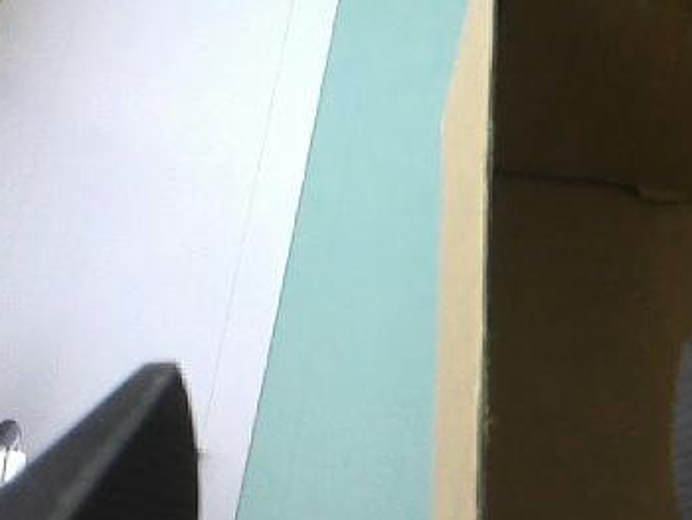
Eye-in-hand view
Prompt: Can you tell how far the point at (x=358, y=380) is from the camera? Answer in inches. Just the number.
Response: 22.3

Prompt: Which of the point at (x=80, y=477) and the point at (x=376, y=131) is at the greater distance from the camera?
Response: point at (x=376, y=131)

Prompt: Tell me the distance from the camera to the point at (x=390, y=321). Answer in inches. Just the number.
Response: 21.8

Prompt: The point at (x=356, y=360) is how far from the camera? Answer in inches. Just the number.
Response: 22.6

